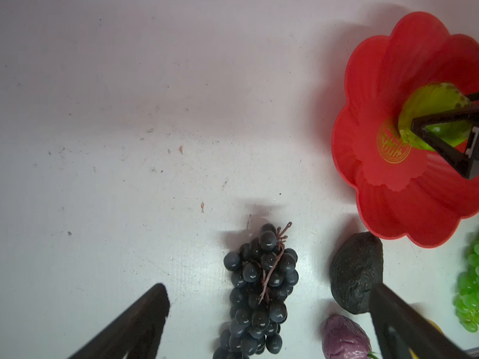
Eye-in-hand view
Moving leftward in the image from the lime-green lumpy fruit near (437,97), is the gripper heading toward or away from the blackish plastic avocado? Toward
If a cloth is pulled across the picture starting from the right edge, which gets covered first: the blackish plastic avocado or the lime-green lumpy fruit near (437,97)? The lime-green lumpy fruit
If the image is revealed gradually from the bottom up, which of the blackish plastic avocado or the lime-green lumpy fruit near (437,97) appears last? The lime-green lumpy fruit
